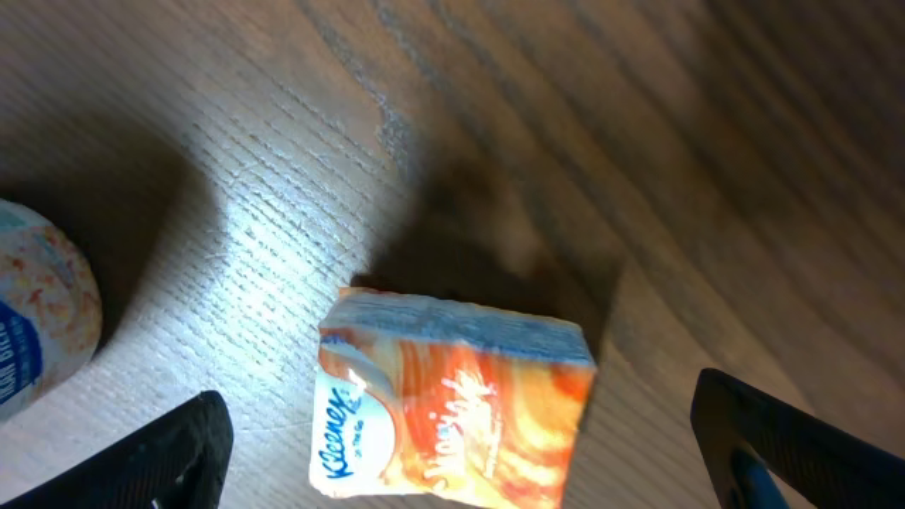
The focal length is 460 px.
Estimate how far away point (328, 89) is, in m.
0.13
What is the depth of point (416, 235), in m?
0.14
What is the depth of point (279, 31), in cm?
12.3
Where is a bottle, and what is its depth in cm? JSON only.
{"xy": [48, 287], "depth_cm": 12.5}
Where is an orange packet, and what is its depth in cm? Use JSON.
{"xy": [454, 382], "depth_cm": 11.6}
